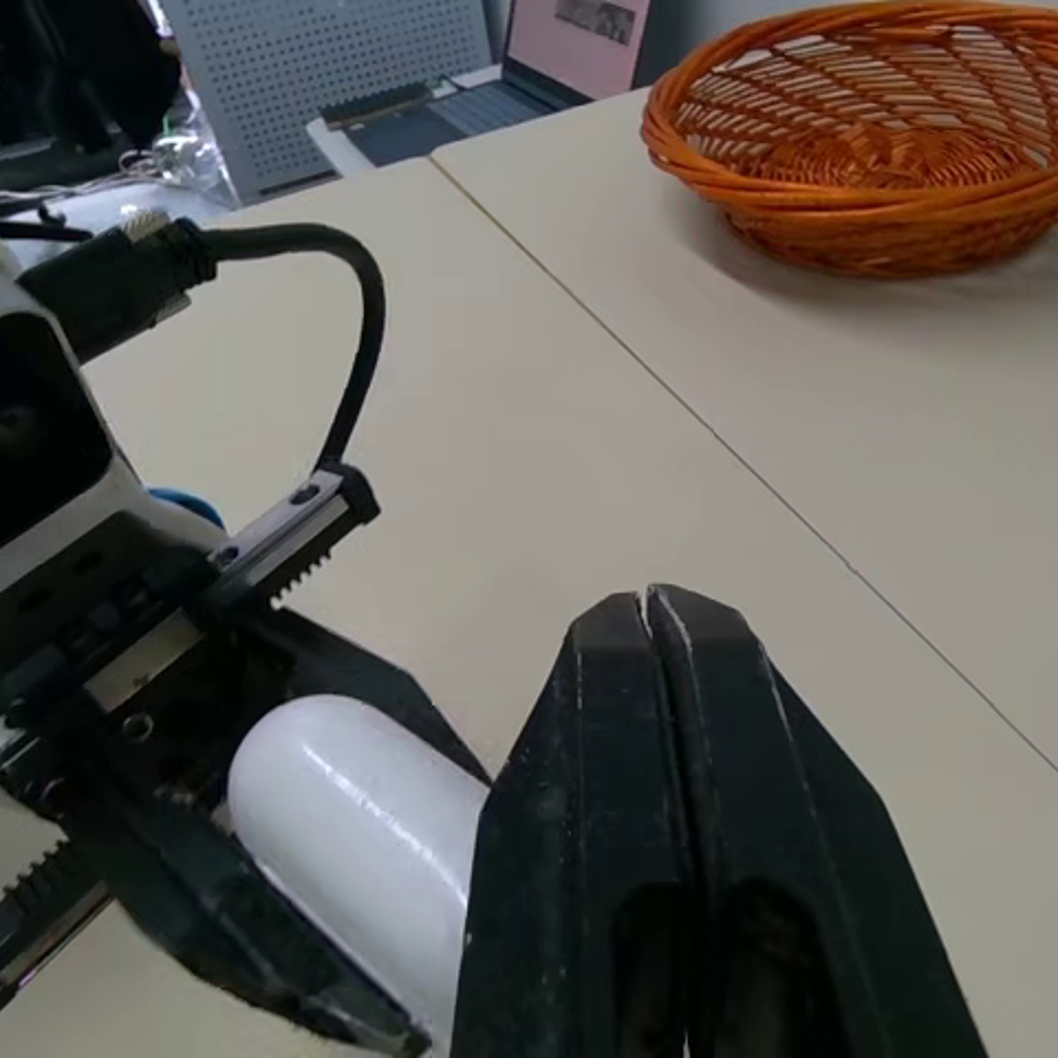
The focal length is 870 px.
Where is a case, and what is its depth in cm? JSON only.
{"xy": [355, 805], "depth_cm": 9.5}
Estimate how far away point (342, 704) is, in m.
0.11
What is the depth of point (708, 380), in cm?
41.7
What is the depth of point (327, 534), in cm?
16.6
